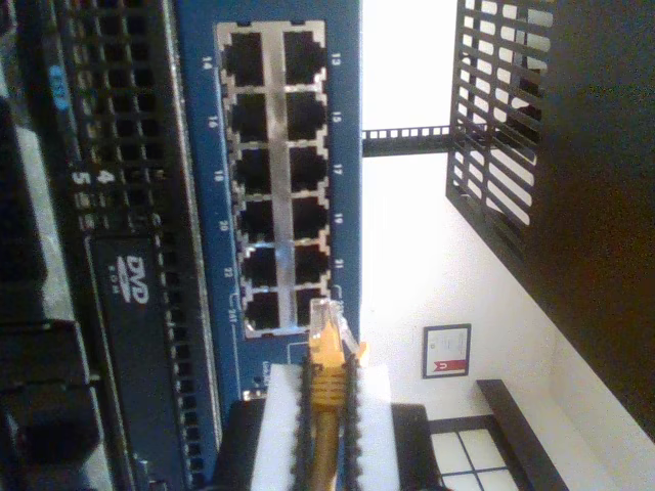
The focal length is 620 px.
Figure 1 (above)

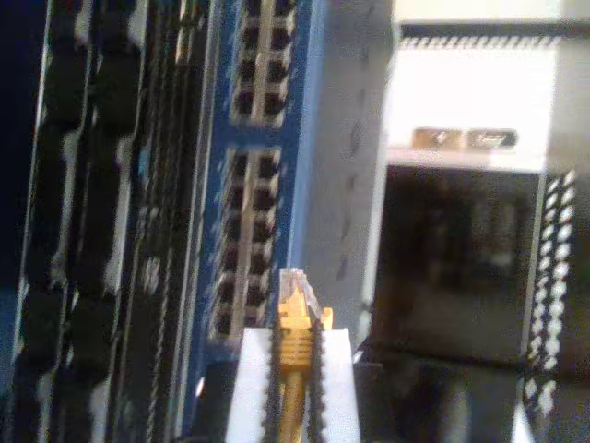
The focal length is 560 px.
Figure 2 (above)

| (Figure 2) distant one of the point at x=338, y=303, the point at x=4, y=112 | point at x=338, y=303 |
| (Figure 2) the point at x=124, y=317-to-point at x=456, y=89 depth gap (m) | 0.56 |
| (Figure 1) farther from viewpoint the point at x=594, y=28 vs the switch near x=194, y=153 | point at x=594, y=28 |
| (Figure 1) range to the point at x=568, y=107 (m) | 0.37 |
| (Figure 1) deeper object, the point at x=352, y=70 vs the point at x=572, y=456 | point at x=572, y=456 |
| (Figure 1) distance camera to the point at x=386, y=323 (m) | 4.03 |
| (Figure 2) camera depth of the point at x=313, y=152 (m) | 0.27 |
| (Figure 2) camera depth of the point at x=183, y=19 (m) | 0.26 |
